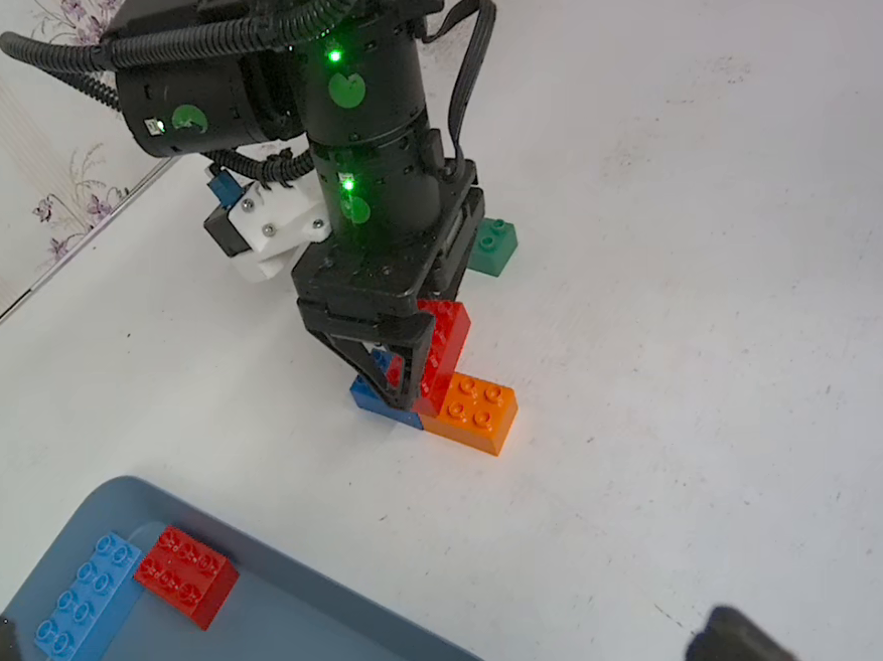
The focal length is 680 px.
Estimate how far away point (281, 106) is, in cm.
28.1
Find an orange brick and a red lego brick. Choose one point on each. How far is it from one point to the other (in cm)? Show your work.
Orange brick: pixel (477, 409), depth ≈ 38.2 cm
Red lego brick: pixel (188, 573), depth ≈ 37.2 cm
Offset in the image plane ≈ 18.0 cm
Depth offset = 38.2 − 37.2 = 1.0 cm
Straight-line distance = √(offset in the image plane² + depth offset²) = √(18.0² + 1.0²) = 18.0 cm
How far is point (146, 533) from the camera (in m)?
0.417
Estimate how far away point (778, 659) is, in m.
0.081
